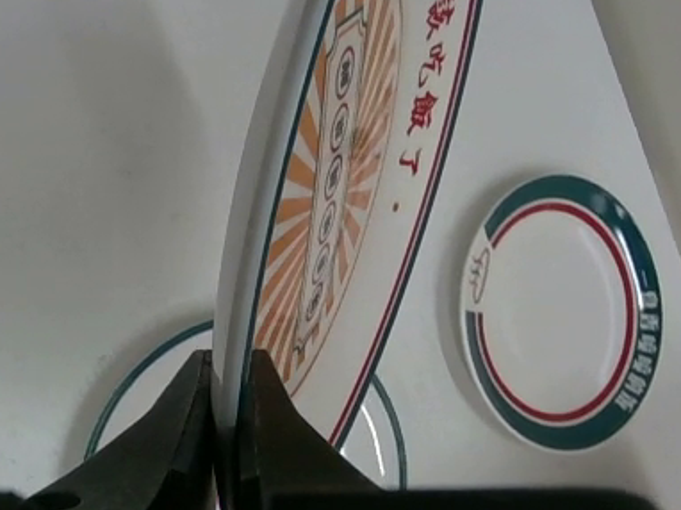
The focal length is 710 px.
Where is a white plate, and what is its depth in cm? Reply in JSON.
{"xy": [562, 304], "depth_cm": 46.1}
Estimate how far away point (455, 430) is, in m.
0.425
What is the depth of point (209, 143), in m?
0.368
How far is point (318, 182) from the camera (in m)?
0.157
